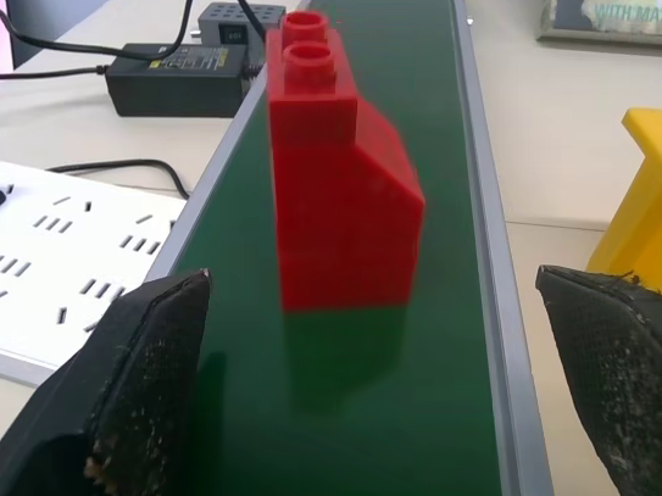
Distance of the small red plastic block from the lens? Approximately 9.6 centimeters.
